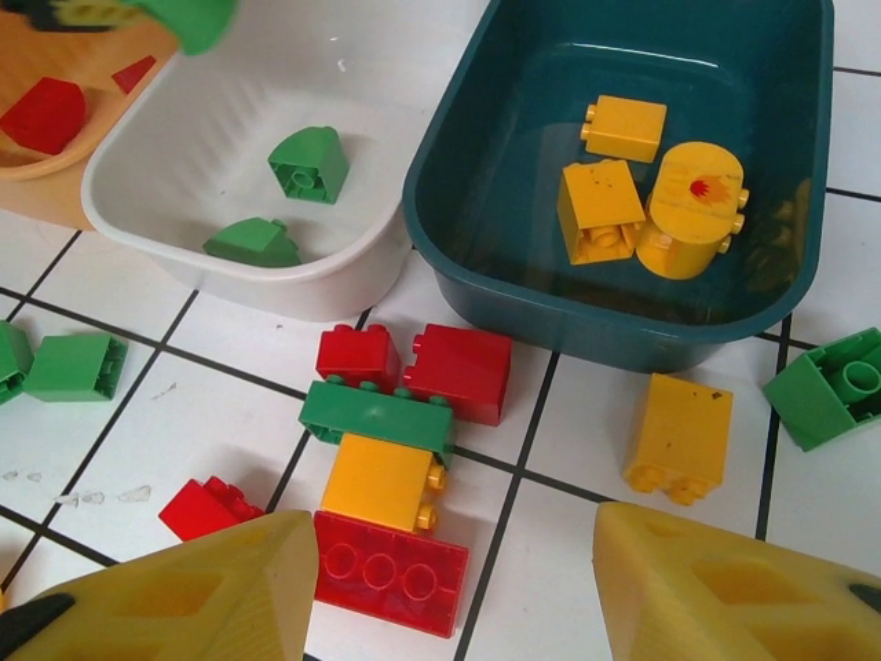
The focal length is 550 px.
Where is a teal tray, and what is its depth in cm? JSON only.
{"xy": [454, 179], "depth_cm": 27.6}
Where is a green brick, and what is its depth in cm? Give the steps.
Pixel: (826, 386)
Opposite edges: (815, 348), (853, 428)
Span in the image = sqrt((853 - 815)^2 + (428 - 348)^2) = 89 px
True span ≈ 3.2 cm
Distance from the camera = focal length * true span / span in the image = 550 * 3.2 / 89 = 19.8 cm
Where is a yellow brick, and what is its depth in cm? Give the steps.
Pixel: (677, 434)
Opposite edges: (667, 497), (697, 383)
Span in the image = sqrt((697 - 667)^2 + (497 - 383)^2) = 118 px
True span ≈ 4.8 cm
Distance from the camera = focal length * true span / span in the image = 550 * 4.8 / 118 = 22.4 cm
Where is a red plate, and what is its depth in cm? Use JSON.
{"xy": [386, 572], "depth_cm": 20.7}
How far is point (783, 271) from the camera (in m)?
0.21
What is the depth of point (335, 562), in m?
0.21
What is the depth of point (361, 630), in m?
0.22
